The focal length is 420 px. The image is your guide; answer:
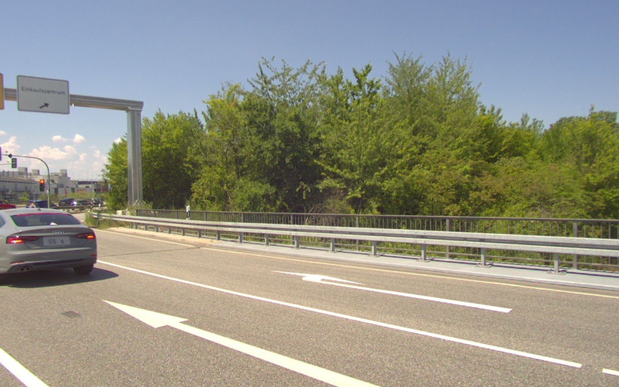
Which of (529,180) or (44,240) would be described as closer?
(44,240)

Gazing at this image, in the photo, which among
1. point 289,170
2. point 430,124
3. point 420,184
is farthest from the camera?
point 430,124

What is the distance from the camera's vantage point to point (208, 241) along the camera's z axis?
14.6 metres

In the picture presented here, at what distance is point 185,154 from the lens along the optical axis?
101ft

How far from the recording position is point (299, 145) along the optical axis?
21968 millimetres

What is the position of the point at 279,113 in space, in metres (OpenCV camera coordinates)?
(-1.71, -4.40, 23.87)

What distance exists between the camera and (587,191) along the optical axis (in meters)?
28.8

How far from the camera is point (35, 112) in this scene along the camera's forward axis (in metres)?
23.7

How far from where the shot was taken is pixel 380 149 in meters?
21.9

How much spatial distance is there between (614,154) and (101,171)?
37.9 meters

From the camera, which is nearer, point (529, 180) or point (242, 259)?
point (242, 259)

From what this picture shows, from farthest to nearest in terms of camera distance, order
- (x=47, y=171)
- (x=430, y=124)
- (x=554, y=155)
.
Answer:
(x=554, y=155) → (x=47, y=171) → (x=430, y=124)

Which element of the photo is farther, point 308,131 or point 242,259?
point 308,131

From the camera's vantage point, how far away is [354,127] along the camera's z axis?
2228 cm

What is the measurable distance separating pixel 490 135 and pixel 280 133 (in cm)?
1785

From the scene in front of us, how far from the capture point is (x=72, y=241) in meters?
6.84

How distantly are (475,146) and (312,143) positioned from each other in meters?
11.4

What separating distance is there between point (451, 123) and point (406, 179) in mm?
5899

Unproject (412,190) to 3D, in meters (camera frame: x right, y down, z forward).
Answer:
(5.78, -0.14, 24.37)

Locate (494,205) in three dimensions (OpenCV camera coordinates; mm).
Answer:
(11150, 729, 26423)

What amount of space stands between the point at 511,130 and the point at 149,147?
2712 centimetres

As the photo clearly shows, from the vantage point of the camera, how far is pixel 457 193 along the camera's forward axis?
25.3 m

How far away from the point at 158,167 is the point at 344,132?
14.8 m
